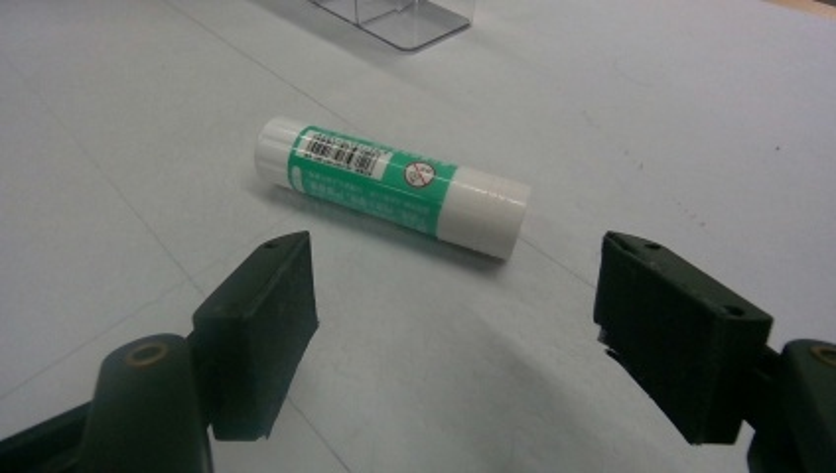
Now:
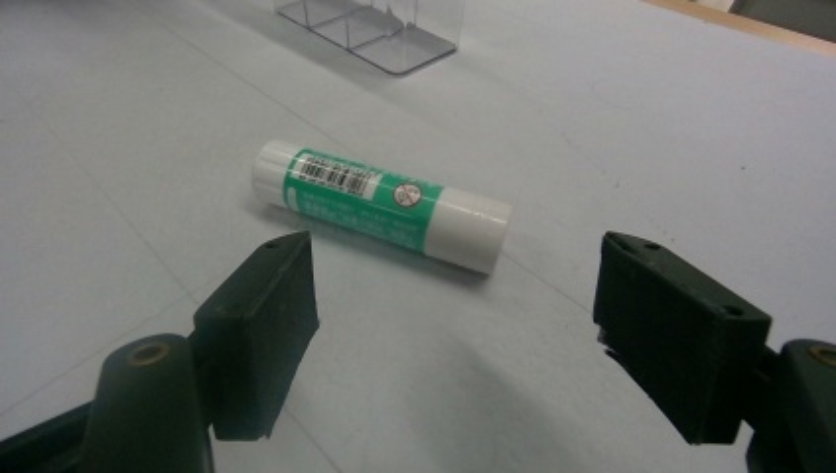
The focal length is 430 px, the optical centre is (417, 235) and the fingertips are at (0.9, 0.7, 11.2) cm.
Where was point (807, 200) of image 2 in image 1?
out of view
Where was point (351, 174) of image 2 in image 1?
[359, 152]
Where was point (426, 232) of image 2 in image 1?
[439, 215]
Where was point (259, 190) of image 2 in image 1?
[263, 169]
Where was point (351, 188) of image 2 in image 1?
[360, 167]
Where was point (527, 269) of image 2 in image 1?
[546, 254]
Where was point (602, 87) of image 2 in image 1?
[624, 64]
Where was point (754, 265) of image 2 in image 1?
[788, 252]
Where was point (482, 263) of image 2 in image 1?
[498, 247]
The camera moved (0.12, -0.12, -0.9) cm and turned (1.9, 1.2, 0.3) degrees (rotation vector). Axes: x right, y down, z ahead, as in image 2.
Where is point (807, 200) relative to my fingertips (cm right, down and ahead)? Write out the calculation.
Match in image 1: out of view, so can't triangulate
Depth by eye ≈ 20.0 cm
Right of the camera ≈ 18.3 cm
Down from the camera ≈ -1.7 cm
Offset = (right, down, depth) - fingertips = (18.3, -1.7, 20.0) - (0.9, 0.7, 11.2) = (17.4, -2.4, 8.8) cm
Between the fingers? no
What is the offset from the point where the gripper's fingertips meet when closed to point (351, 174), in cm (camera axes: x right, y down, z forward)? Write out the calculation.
Match in image 1: (359, 152)
Lens distortion: small
Without the rotation = (359, 152) rotated by (-1.9, -1.2, -0.3) degrees = (350, 167)
Disparity in y = 167 - 174 = -7 px, too small to triangulate
Depth by eye ≈ 15.6 cm
Right of the camera = (x - centre x) × depth / focal length = (351 - 417) × 15.6 / 430 = -2.4 cm
Down from the camera = (y - centre y) × depth / focal length = (174 - 235) × 15.6 / 430 = -2.2 cm
Offset = (right, down, depth) - fingertips = (-2.4, -2.2, 15.6) - (0.9, 0.7, 11.2) = (-3.3, -2.9, 4.4) cm
Between the fingers? no
